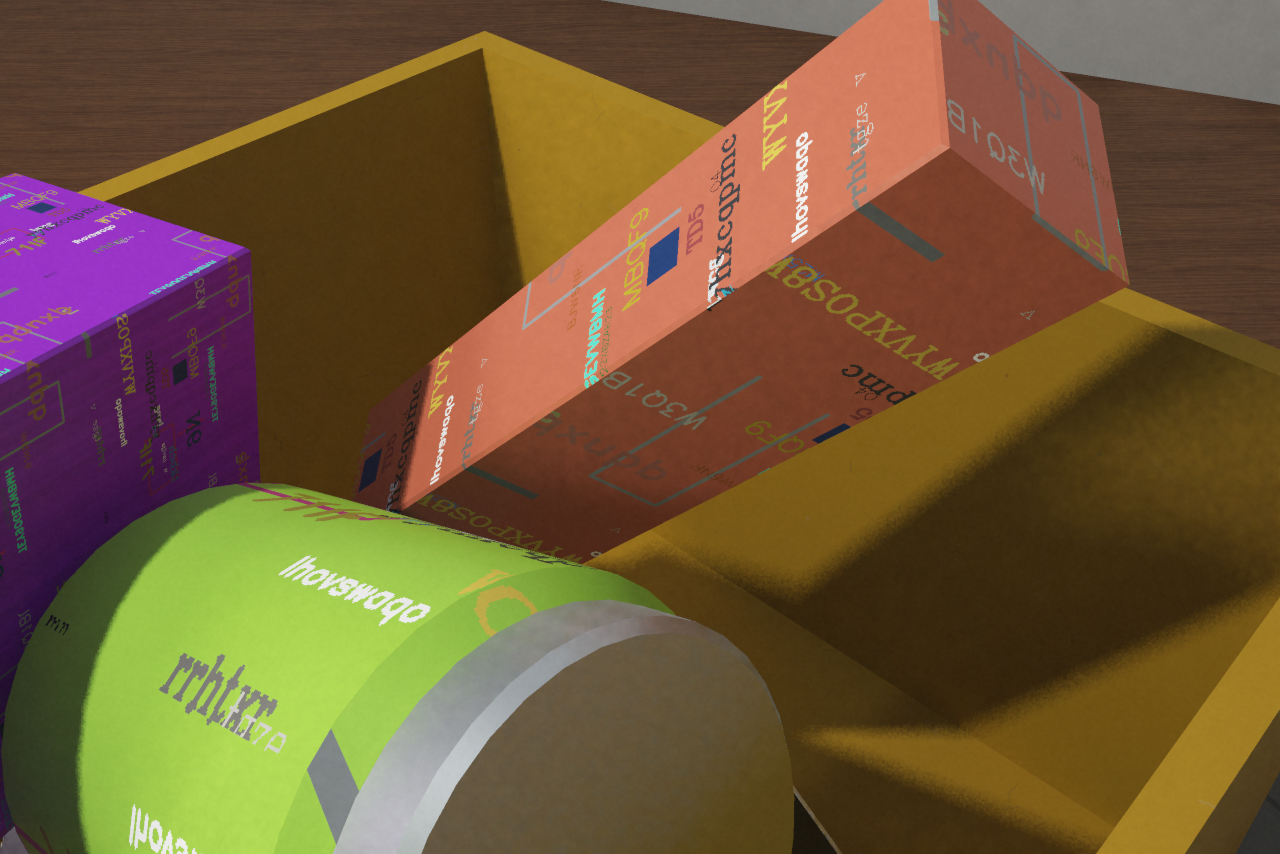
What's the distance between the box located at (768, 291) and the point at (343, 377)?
10.0 inches
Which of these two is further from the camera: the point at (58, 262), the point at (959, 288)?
the point at (58, 262)
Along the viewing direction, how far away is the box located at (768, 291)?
8.0 inches
